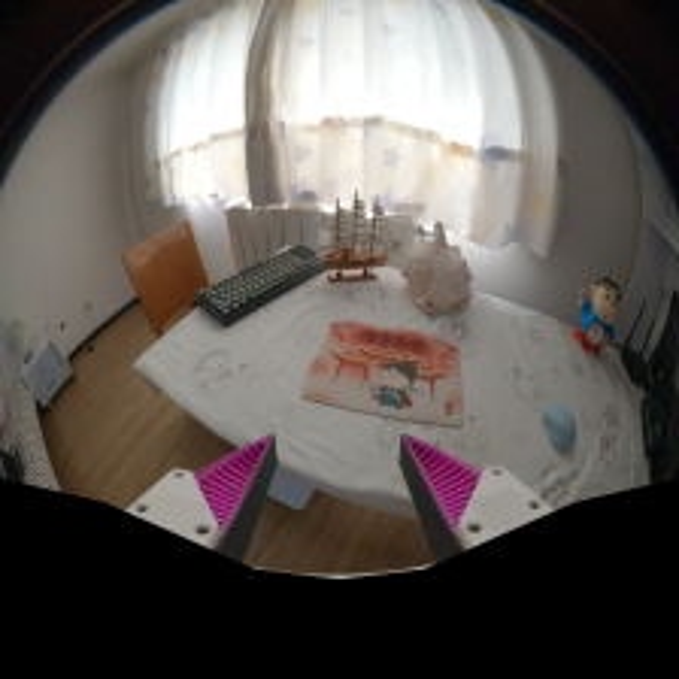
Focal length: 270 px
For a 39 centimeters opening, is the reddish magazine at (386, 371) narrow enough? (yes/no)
Yes.
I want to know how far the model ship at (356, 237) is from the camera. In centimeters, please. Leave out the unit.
59.9
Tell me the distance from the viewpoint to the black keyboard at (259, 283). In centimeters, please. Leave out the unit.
58.7
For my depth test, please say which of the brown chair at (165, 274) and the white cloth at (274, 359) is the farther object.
brown chair
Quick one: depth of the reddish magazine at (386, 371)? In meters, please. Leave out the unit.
0.447
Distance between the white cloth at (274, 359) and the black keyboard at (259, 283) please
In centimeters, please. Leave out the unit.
21.9
